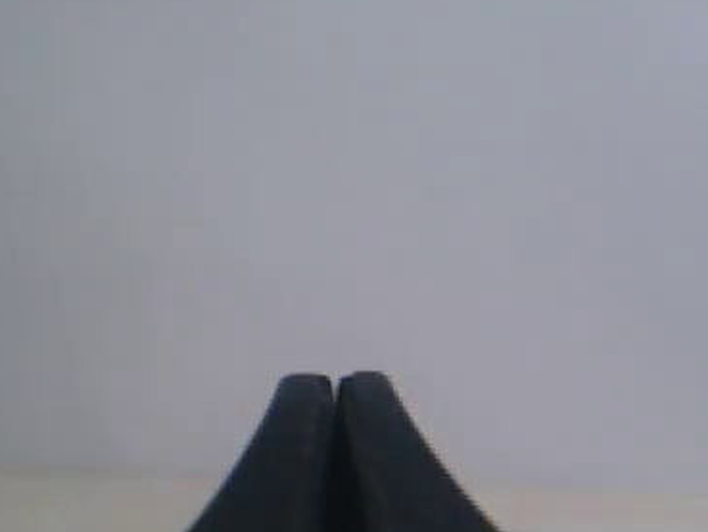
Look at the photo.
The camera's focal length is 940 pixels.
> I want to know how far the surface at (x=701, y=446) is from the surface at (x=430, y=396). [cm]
20.2 cm
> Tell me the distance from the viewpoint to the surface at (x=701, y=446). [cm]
71.6 cm
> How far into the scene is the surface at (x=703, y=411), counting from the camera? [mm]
708 mm
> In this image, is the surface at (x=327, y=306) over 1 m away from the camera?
Nope
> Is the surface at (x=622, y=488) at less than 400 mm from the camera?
Nope
